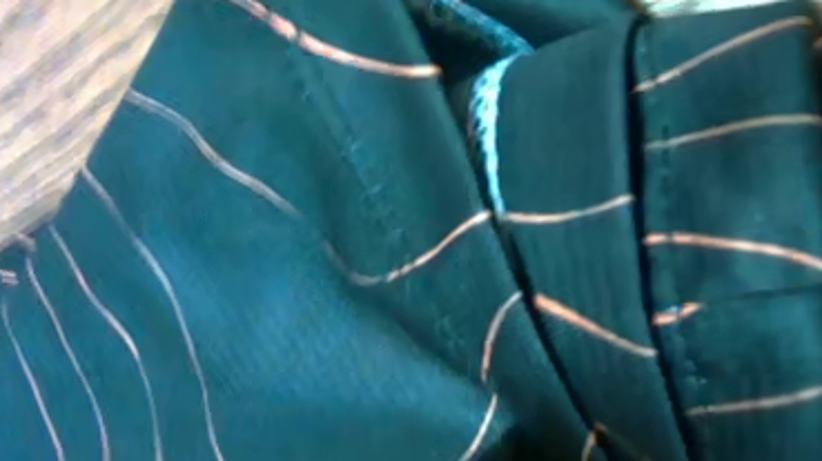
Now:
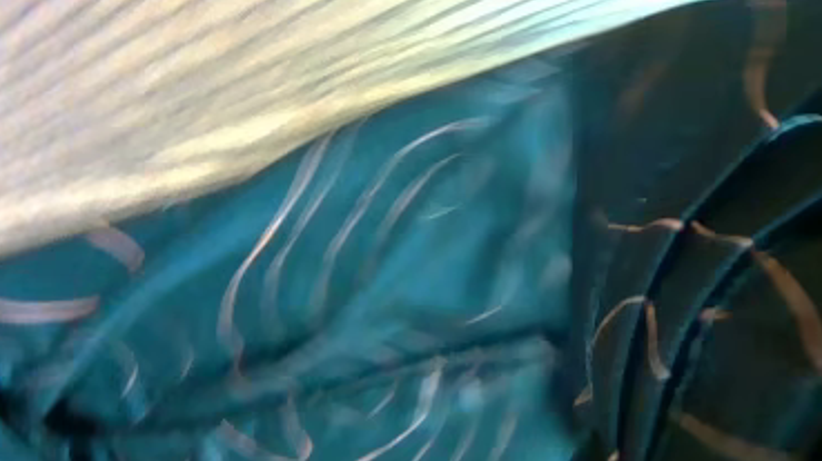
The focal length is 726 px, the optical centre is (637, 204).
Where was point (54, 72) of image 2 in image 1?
out of view
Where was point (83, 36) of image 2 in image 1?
out of view
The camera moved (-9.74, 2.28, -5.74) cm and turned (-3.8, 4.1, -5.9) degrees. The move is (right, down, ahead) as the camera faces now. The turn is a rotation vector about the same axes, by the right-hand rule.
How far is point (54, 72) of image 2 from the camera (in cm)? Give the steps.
Match in image 1: out of view, so can't triangulate
Depth ~ 24.5 cm
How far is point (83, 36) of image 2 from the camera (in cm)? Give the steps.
Match in image 1: out of view, so can't triangulate
Depth ~ 23.6 cm
